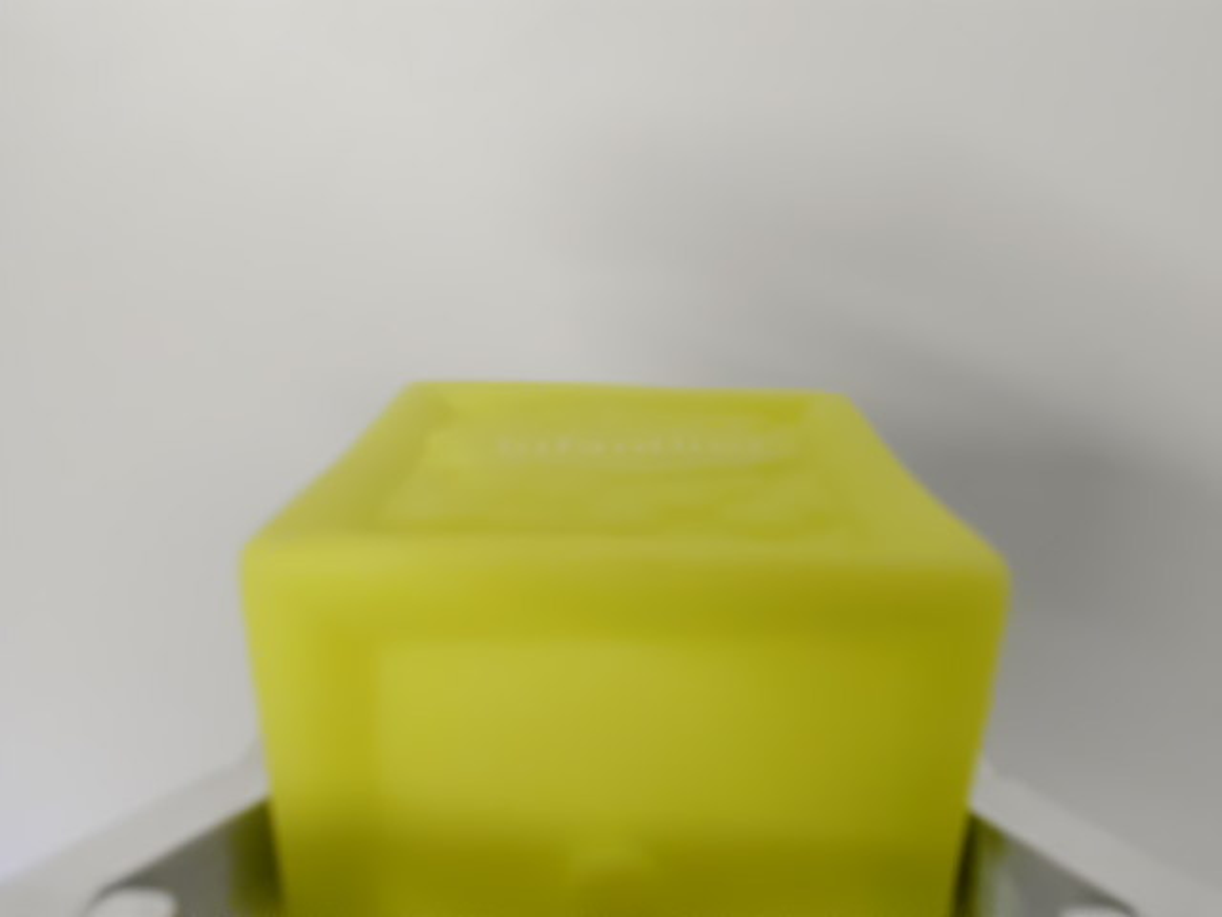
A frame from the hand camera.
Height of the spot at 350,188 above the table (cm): 0.0
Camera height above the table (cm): 27.1
